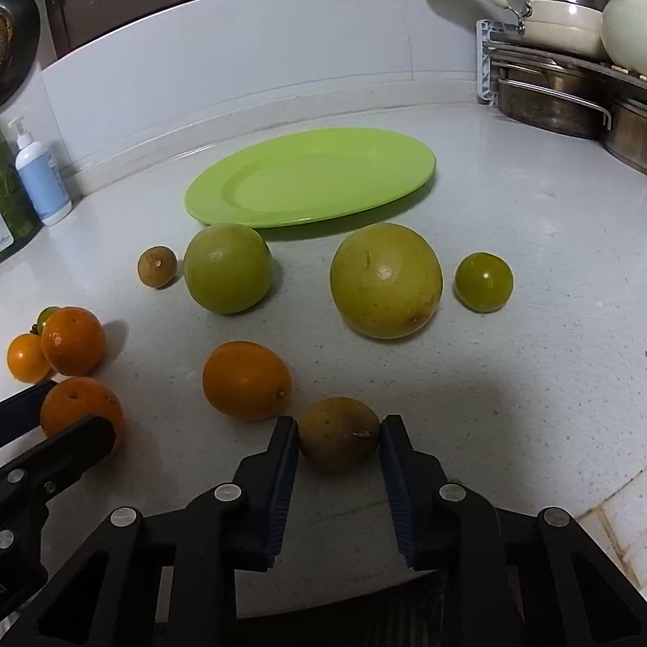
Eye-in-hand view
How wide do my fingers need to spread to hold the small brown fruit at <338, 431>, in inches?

1.0 inches

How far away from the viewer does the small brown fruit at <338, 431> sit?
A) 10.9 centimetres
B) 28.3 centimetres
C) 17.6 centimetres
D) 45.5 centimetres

A) 10.9 centimetres

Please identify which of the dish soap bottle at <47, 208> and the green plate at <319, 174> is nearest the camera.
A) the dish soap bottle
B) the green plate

B) the green plate

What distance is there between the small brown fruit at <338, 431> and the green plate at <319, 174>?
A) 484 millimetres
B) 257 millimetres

B) 257 millimetres

